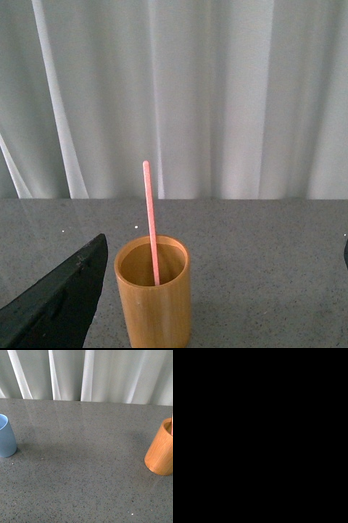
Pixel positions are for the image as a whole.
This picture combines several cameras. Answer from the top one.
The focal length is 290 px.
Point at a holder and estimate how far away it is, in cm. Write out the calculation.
Pixel: (154, 297)
Opposite edges: (119, 292), (189, 291)
Span in the image = sqrt((189 - 119)^2 + (292 - 291)^2) = 70 px
True span: about 7.2 cm
Depth = focal length * true span / span in the image = 290 * 7.2 / 70 = 29.8 cm
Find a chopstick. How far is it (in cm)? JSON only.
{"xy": [151, 218], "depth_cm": 32.5}
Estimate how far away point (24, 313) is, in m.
0.064
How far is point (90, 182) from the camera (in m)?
0.627
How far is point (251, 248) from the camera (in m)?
0.504
